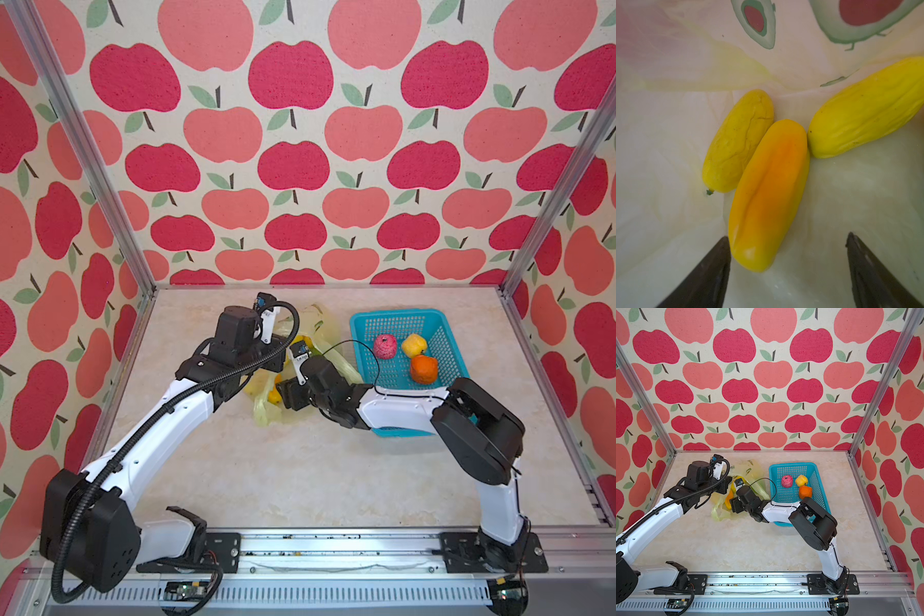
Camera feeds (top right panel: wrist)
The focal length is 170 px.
[INFO] the orange-yellow fruit located at 769,194 L/R: Left
[INFO] range to the orange-yellow fruit located at 769,194: 13.5 cm
